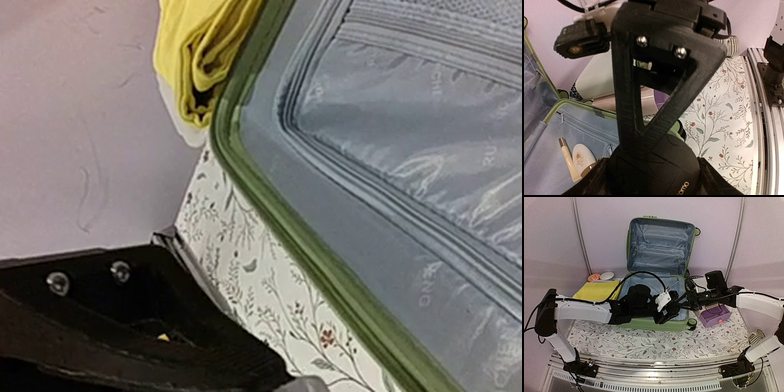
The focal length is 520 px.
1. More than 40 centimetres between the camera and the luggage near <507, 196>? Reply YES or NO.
NO
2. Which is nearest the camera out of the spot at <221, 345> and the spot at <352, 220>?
the spot at <221, 345>
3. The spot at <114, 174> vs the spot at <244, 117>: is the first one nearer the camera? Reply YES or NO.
NO
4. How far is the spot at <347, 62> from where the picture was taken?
I'd say 35.2 centimetres.
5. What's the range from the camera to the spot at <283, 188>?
33.1 centimetres.
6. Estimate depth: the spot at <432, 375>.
Approximately 19.4 centimetres.
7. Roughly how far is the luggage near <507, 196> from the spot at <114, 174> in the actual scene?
I'd say 63.6 centimetres.
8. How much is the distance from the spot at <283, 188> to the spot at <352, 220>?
~6.4 centimetres
